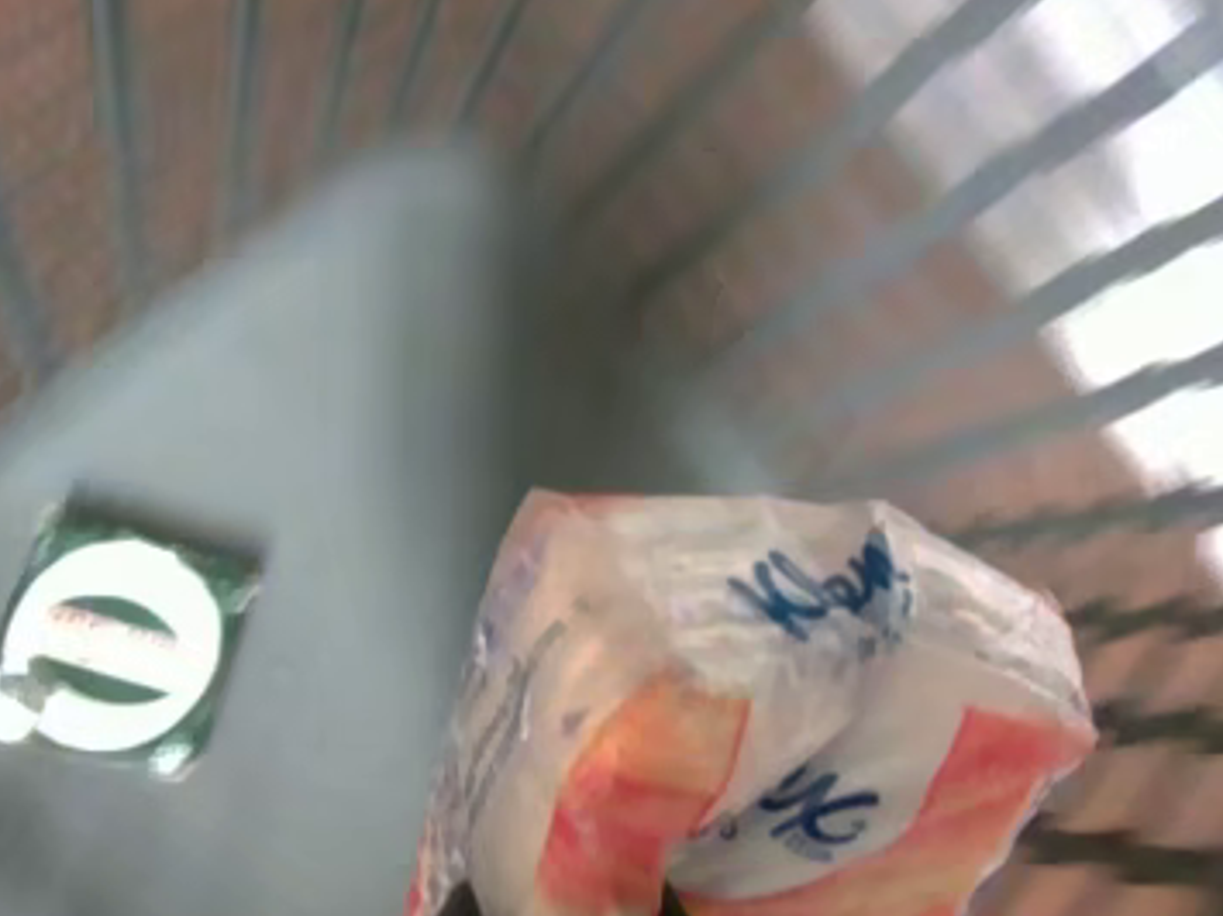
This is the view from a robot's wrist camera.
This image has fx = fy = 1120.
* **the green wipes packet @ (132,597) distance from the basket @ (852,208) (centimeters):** 23.8
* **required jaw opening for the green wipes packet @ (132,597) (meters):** 0.062
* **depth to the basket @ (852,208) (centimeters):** 32.4
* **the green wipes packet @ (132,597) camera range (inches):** 12.8
